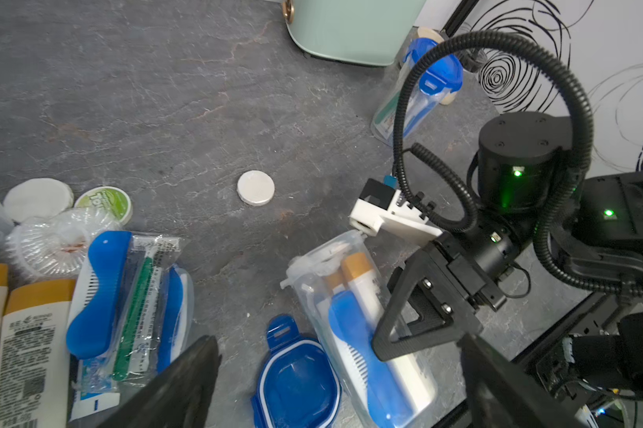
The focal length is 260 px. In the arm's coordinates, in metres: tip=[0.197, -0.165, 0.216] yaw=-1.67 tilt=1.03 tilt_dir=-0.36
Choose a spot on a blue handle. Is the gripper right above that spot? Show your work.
Blue handle: pixel (283, 333)
Where the gripper would land: (255, 350)
Offset right in the picture ≈ 0.027 m
Offset up in the picture ≈ 0.015 m
Picture right, in the arm's axes = (cos(yaw), sin(yaw)) = (cos(-1.67), sin(-1.67)) = (-0.099, -0.995)
Picture up, in the arm's axes = (-sin(yaw), cos(yaw)) = (0.995, -0.099)
Move = offset right × picture right + offset up × picture up = 0.027 × (-0.099, -0.995) + 0.015 × (0.995, -0.099) = (0.012, -0.028) m
New position = tip + move = (0.197, -0.165) + (0.012, -0.028) = (0.209, -0.193) m
Distance to move = √(0.012² + (-0.028)²) = 0.030 m
Lined up (within 0.02 m)? 0.030 ≥ 0.02, so no
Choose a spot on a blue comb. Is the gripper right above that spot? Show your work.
Blue comb: pixel (100, 279)
Where the gripper would land: (255, 350)
Offset right in the picture ≈ -0.141 m
Offset up in the picture ≈ 0.051 m
Picture right, in the arm's axes = (cos(yaw), sin(yaw)) = (cos(-1.67), sin(-1.67)) = (-0.099, -0.995)
Picture up, in the arm's axes = (-sin(yaw), cos(yaw)) = (0.995, -0.099)
Move = offset right × picture right + offset up × picture up = -0.141 × (-0.099, -0.995) + 0.051 × (0.995, -0.099) = (0.065, 0.135) m
New position = tip + move = (0.197, -0.165) + (0.065, 0.135) = (0.262, -0.030) m
Distance to move = √(0.065² + 0.135²) = 0.150 m
Lined up (within 0.02 m)? 0.150 ≥ 0.02, so no
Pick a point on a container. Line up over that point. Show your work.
Container: pixel (440, 81)
Where the gripper would land: (255, 350)
Offset right in the picture ≈ 0.180 m
Offset up in the picture ≈ 0.293 m
Picture right, in the arm's axes = (cos(yaw), sin(yaw)) = (cos(-1.67), sin(-1.67)) = (-0.099, -0.995)
Picture up, in the arm's axes = (-sin(yaw), cos(yaw)) = (0.995, -0.099)
Move = offset right × picture right + offset up × picture up = 0.180 × (-0.099, -0.995) + 0.293 × (0.995, -0.099) = (0.274, -0.208) m
New position = tip + move = (0.197, -0.165) + (0.274, -0.208) = (0.471, -0.373) m
Distance to move = √(0.274² + (-0.208)²) = 0.344 m
Lined up already (within 0.02 m)? 0.344 ≥ 0.02, so no
